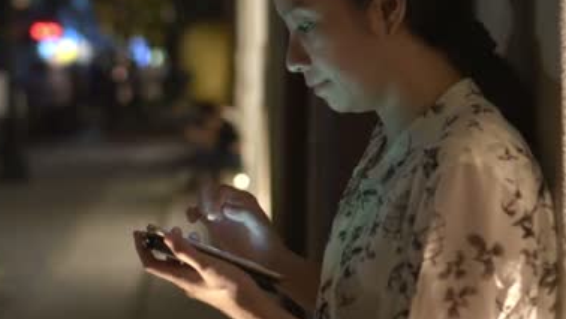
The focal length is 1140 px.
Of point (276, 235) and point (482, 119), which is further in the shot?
point (276, 235)

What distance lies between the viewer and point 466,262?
1.66 meters

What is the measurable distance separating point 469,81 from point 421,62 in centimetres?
9

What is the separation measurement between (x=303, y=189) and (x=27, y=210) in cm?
1022

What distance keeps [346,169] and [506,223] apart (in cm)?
239

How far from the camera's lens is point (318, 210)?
4505mm

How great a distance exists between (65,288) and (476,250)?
8.56m

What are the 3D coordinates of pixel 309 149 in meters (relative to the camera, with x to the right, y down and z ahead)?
(0.12, -0.05, 5.32)

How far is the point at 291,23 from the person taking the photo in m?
2.01

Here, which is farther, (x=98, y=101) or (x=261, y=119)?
(x=98, y=101)

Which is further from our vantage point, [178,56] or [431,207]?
[178,56]

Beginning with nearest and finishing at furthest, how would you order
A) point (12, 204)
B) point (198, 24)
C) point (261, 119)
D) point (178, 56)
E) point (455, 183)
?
1. point (455, 183)
2. point (261, 119)
3. point (12, 204)
4. point (198, 24)
5. point (178, 56)

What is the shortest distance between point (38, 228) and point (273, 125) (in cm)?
766

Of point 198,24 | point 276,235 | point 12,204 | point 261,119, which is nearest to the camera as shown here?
point 276,235

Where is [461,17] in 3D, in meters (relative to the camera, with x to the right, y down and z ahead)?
(0.31, -0.25, 1.98)

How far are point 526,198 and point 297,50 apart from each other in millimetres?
508

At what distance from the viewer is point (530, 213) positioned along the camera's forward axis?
176cm

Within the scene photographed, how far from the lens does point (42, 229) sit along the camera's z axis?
44.2 feet

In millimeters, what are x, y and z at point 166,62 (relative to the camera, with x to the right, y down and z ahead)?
(-3887, -3263, 37903)

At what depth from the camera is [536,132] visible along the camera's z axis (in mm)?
2091

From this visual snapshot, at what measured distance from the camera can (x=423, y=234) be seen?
5.55 feet

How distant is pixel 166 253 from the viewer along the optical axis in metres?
2.02

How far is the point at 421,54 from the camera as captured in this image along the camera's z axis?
6.40ft
